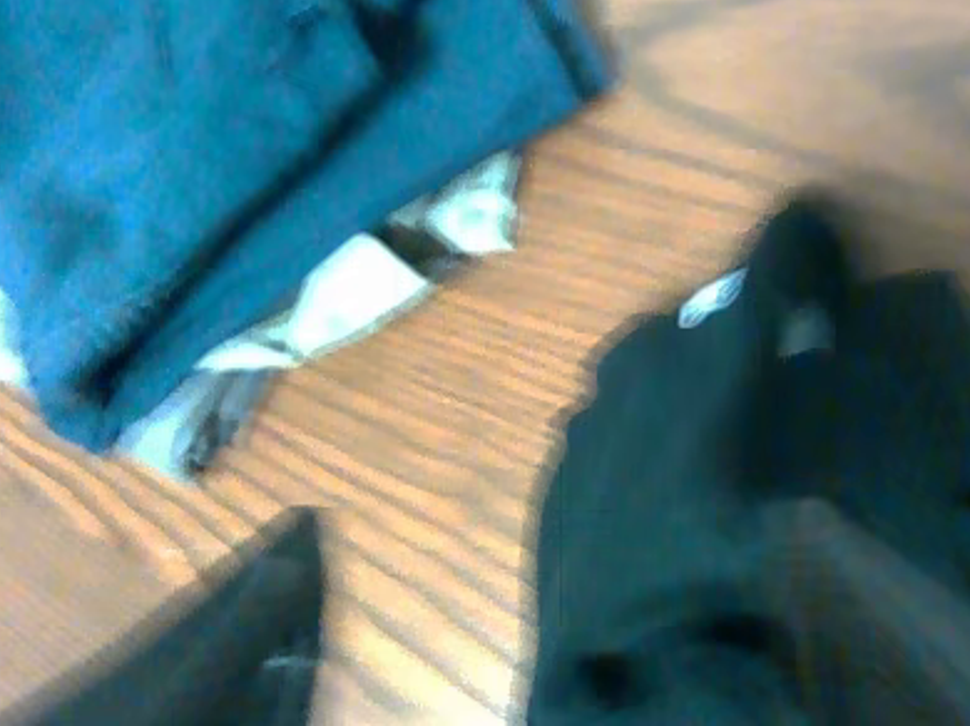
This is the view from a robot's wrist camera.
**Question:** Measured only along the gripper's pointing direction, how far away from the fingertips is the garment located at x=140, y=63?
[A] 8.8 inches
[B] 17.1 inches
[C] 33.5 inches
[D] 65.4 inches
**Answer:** [A]

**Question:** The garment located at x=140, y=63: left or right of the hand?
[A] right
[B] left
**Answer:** [B]

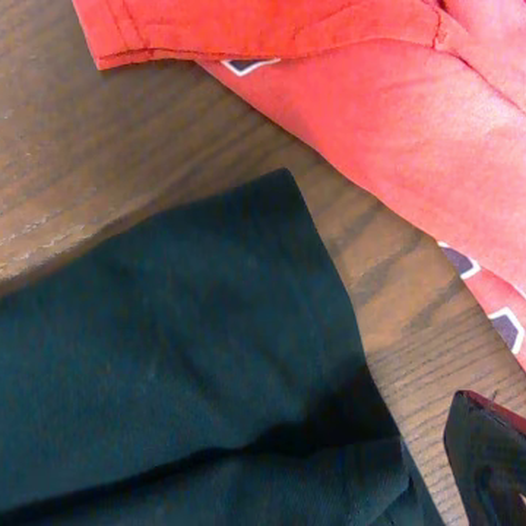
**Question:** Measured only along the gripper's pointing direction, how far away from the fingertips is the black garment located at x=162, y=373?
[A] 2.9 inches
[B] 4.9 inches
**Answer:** [A]

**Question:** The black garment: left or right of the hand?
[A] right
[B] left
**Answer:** [B]

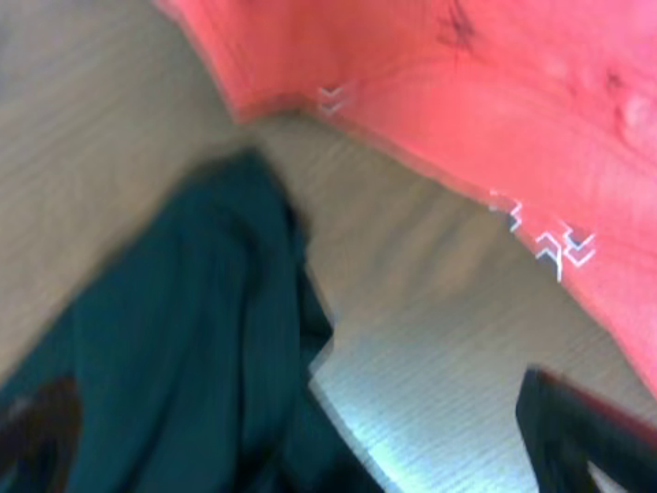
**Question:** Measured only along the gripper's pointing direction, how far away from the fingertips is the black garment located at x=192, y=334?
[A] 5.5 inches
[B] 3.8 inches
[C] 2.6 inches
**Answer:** [A]

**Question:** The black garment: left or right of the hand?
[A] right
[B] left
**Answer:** [B]

